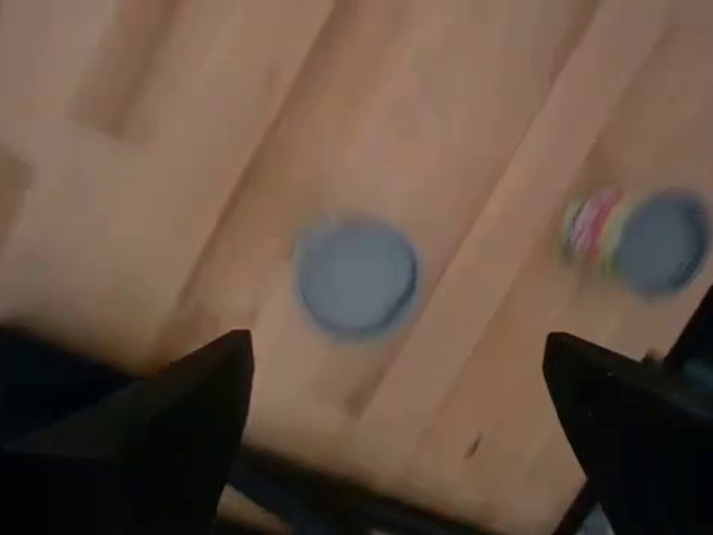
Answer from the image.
- Find the distance between the point at (155, 430) and the camera.
- 6.6 centimeters
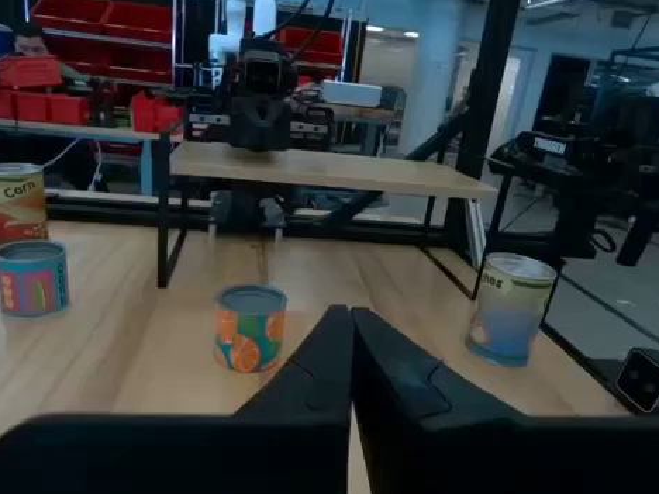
- Find the distance between the point at (118, 216) and the camera.
- 72.4 centimeters
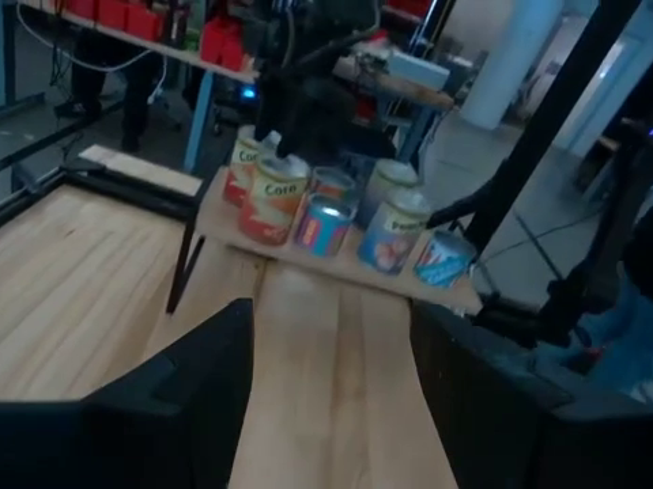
- Find the distance between the point at (41, 34) and the camera.
- 237.1 centimeters
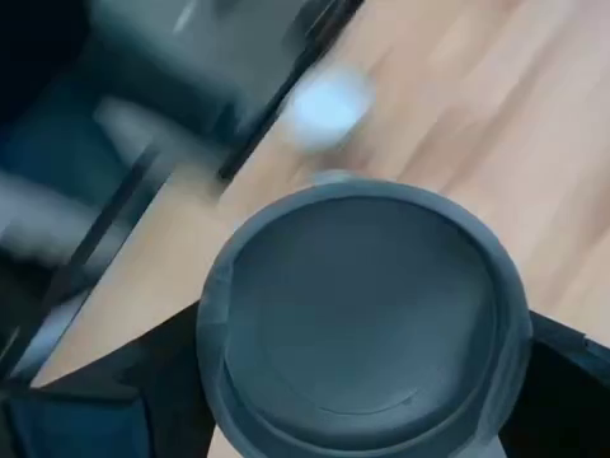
- Find the distance between the point at (240, 209) and the camera.
- 44.8 centimeters
